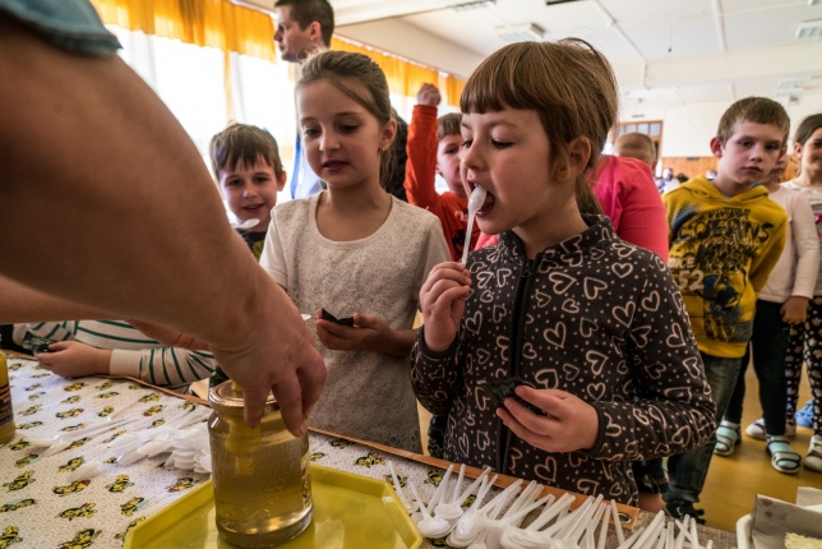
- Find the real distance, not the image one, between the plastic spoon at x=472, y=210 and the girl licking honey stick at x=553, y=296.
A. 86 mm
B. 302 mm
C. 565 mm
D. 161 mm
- D. 161 mm
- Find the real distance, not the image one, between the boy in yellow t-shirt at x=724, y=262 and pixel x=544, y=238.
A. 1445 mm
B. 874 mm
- B. 874 mm
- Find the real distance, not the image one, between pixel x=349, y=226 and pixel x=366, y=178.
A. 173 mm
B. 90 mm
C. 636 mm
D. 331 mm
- B. 90 mm
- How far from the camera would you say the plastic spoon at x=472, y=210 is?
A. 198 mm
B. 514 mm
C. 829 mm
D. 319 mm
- C. 829 mm
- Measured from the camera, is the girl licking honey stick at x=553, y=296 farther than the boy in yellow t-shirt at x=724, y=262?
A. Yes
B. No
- B. No
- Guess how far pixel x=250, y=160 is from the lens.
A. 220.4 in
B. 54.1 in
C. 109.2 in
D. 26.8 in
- B. 54.1 in
